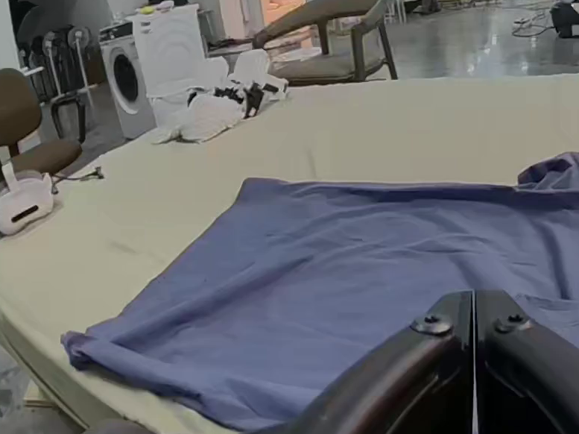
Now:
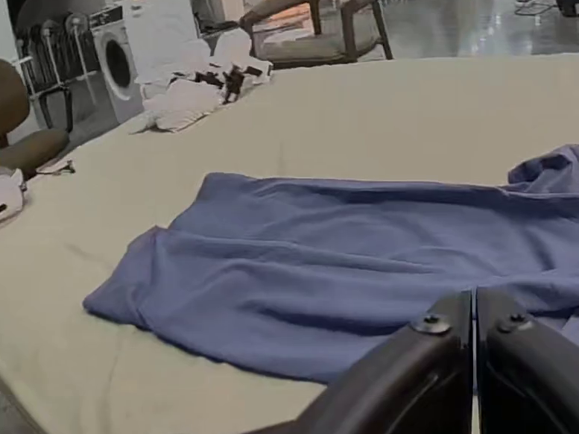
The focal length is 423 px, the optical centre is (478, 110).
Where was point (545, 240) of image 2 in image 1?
[553, 230]
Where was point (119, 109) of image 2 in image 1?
[125, 123]
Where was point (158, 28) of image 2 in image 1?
[166, 44]
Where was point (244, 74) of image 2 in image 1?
[263, 91]
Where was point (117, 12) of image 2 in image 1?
[126, 27]
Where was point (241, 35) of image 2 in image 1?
[261, 54]
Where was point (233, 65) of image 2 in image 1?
[253, 82]
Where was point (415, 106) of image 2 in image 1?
[429, 121]
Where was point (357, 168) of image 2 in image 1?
[383, 173]
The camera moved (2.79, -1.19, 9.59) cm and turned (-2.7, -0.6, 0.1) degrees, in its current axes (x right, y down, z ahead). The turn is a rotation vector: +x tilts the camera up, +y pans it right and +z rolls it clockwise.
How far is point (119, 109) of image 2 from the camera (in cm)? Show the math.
Same point in image 1: (125, 123)
Lens distortion: too large to triangulate
Depth by eye ≈ 230.7 cm
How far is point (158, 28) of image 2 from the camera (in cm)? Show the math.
Same point in image 1: (166, 44)
Lens distortion: too large to triangulate
Depth by eye ≈ 220.9 cm
